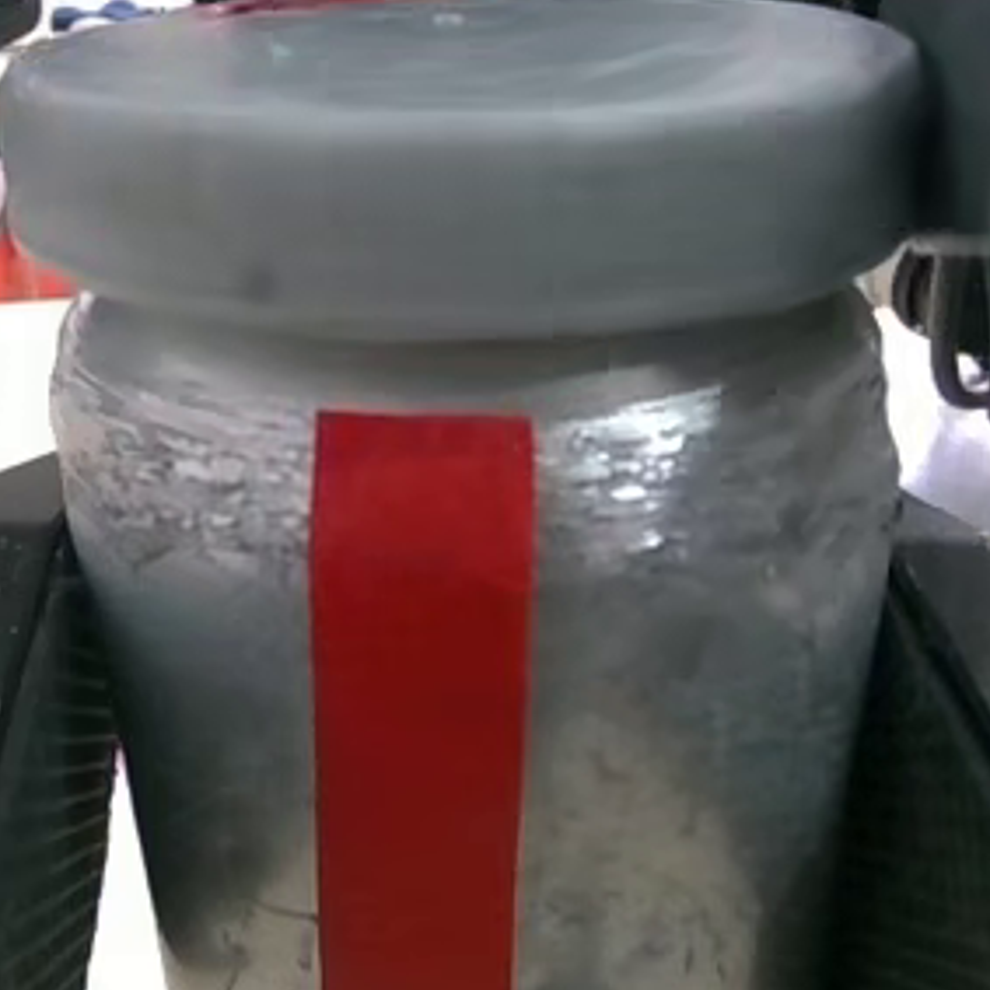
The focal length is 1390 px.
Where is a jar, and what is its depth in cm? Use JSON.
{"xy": [470, 816], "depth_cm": 6.5}
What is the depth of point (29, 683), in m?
0.07
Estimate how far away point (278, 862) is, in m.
0.07
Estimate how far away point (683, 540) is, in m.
0.06
